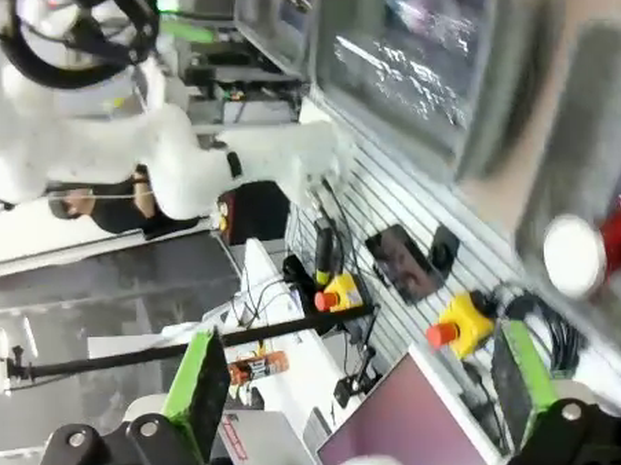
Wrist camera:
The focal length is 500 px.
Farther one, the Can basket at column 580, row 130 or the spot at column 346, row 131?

the spot at column 346, row 131

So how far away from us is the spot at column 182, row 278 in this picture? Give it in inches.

157 in

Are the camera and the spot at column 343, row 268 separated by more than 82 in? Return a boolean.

false

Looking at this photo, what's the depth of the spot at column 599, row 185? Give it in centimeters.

39 cm

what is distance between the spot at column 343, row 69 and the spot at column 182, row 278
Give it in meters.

3.56 m

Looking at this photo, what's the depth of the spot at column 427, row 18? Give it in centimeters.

49 cm

